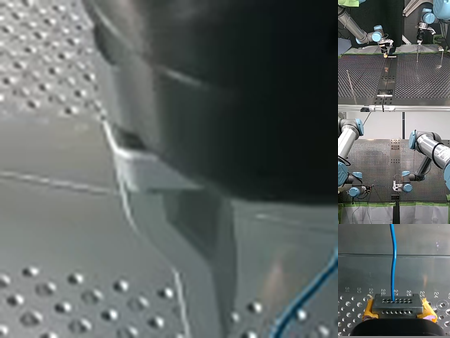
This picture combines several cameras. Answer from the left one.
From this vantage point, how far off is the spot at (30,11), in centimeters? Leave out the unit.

66.5

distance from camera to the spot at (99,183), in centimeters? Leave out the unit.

51.0

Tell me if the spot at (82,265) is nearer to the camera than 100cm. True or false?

true

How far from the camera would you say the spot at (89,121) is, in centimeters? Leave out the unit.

55.9

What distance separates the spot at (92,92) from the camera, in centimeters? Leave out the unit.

58.6

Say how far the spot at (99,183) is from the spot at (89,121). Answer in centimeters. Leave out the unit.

5.9

